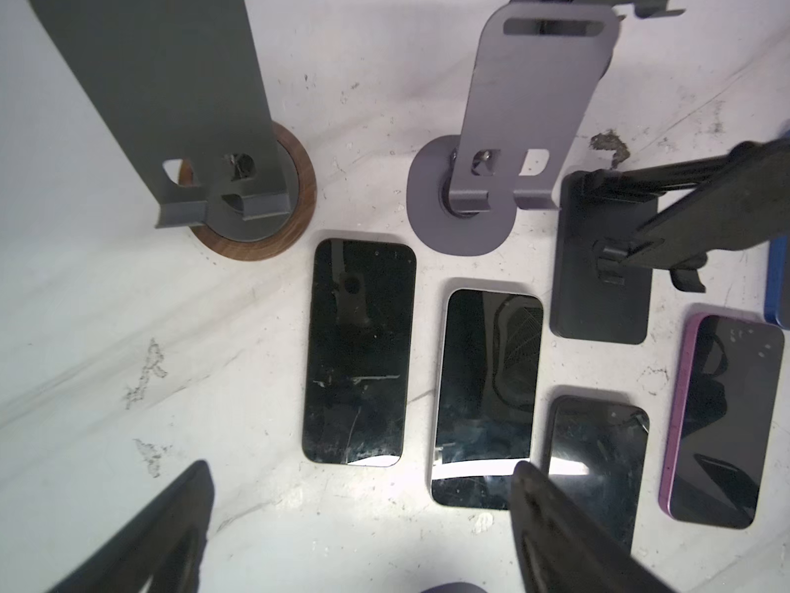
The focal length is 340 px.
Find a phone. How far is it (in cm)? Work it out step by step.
Position in the image: (731, 358)
Opposite edges: (704, 523), (737, 319)
Apparent size = sqrt((737 - 704)**2 + (523 - 319)**2) = 207 px
Real size ~ 14.5 cm
Depth = focal length * real size / apparent size = 340 * 14.5 / 207 = 23.8 cm
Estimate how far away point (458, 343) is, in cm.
24.3
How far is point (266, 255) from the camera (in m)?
0.237
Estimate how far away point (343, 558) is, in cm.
24.3
